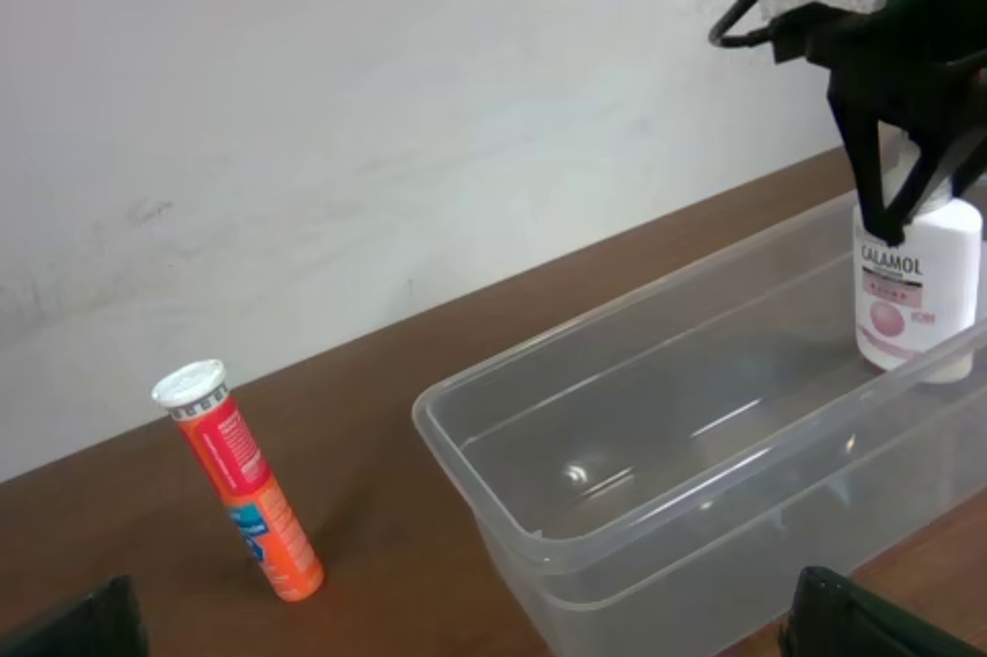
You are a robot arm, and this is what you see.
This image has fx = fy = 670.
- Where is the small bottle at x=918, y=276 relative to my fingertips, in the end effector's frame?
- Right by 22.7 cm, then down by 3.2 cm, then forward by 25.2 cm.
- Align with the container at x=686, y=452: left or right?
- Right.
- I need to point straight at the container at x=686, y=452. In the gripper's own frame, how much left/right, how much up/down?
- Right by 11.9 cm, then down by 13.0 cm.
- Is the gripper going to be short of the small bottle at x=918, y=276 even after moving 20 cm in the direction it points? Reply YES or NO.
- YES.
